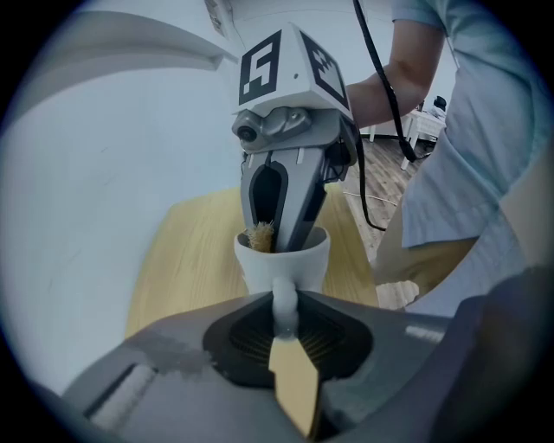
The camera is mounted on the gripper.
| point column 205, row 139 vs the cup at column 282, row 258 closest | cup at column 282, row 258 |
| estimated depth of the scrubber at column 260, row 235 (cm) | 11 |
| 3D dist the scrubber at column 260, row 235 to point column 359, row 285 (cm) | 17 |
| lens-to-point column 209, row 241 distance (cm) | 28 |
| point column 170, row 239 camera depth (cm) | 32 |
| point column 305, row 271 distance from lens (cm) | 11 |
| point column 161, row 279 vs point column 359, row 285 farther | point column 161, row 279 |
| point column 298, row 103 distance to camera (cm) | 7 |
